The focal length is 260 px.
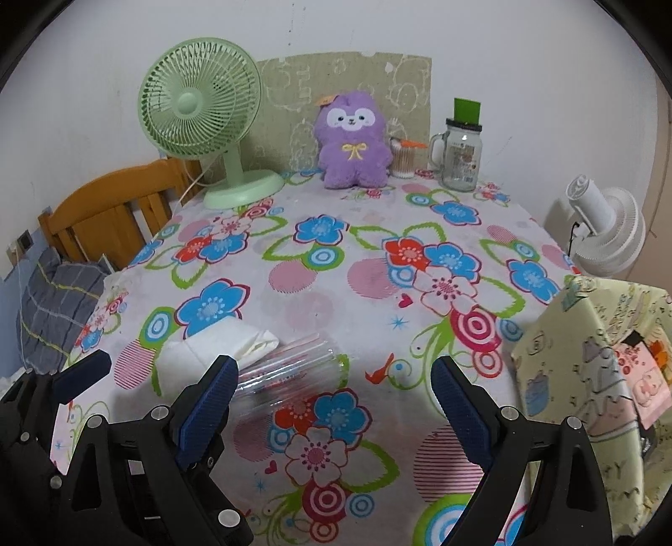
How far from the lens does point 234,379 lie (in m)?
0.106

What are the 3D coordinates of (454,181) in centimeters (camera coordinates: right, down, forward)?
(23.0, -20.3, 42.5)

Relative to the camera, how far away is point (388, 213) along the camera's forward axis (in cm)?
37.0

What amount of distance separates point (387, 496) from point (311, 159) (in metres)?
0.608

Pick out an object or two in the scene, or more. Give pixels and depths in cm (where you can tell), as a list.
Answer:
- yellow patterned box (588, 357)
- pack (219, 344): 16.4 cm

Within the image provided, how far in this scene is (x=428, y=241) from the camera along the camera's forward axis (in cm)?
30.9

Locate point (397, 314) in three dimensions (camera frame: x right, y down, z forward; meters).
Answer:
(0.057, 0.023, 0.226)

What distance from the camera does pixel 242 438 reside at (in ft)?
0.493

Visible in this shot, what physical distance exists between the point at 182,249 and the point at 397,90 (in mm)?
525

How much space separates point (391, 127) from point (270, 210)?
0.335 metres

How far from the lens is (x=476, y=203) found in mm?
400

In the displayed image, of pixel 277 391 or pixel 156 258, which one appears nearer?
pixel 277 391

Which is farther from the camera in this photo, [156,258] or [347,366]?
[156,258]

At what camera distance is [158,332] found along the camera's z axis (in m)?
0.224

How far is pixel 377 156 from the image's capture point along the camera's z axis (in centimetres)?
41.8

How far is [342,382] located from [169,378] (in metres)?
0.127

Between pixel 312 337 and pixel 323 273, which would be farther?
pixel 323 273

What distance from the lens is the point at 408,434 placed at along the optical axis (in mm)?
148
